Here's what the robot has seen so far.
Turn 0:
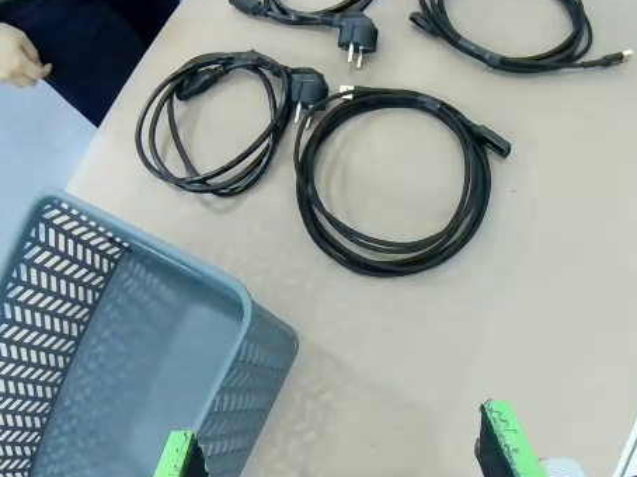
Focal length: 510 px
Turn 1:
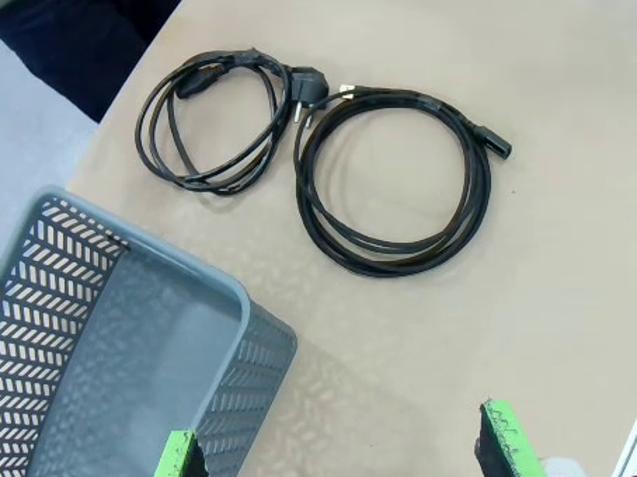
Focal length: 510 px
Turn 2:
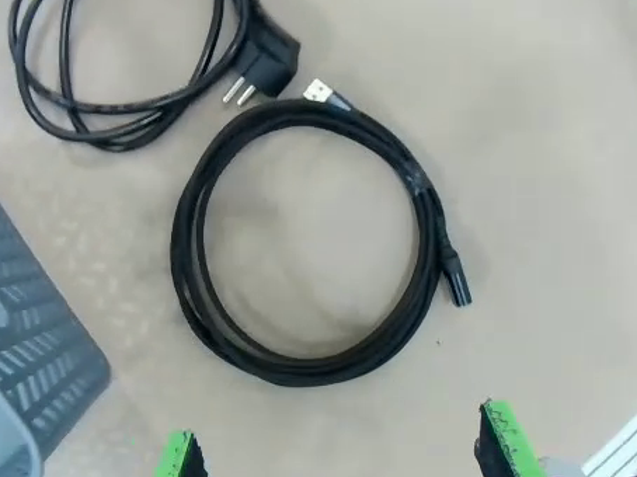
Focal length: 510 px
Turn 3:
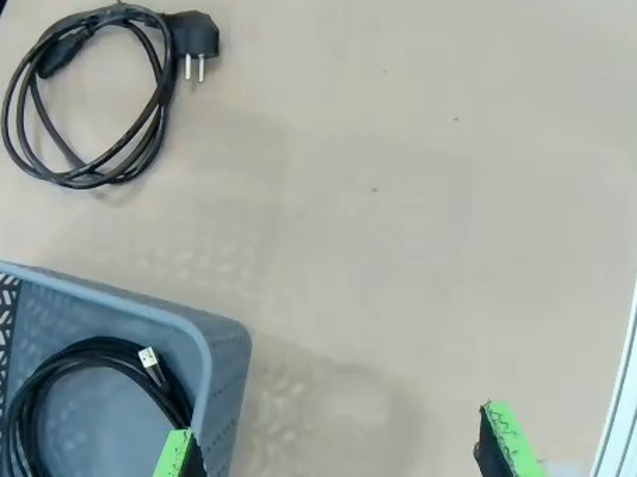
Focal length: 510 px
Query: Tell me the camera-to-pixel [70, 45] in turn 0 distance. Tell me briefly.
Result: 74.3 cm from the camera.
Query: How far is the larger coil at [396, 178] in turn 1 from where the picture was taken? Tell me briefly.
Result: About 42.4 cm.
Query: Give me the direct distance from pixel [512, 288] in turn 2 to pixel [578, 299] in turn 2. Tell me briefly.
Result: About 5.3 cm, straight-line.
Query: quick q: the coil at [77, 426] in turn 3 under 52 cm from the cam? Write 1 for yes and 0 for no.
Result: 1
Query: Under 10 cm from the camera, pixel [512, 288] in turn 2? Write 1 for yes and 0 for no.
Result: 0
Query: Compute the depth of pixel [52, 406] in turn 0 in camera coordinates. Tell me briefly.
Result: Approximately 44.1 cm.
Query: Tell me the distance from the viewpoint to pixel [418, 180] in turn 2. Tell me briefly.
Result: Its depth is about 29.4 cm.
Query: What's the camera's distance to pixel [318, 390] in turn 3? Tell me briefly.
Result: About 34.4 cm.
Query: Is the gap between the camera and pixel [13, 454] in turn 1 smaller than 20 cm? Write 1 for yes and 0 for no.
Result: 0
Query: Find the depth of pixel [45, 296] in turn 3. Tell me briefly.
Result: It's roughly 36.4 cm from the lens.
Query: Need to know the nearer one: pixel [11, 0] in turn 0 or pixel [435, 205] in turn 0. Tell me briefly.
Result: It's pixel [435, 205] in turn 0.
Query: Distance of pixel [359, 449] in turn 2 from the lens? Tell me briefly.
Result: About 31.4 cm.
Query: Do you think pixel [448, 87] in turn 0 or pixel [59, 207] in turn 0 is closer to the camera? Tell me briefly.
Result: Pixel [59, 207] in turn 0 is closer.
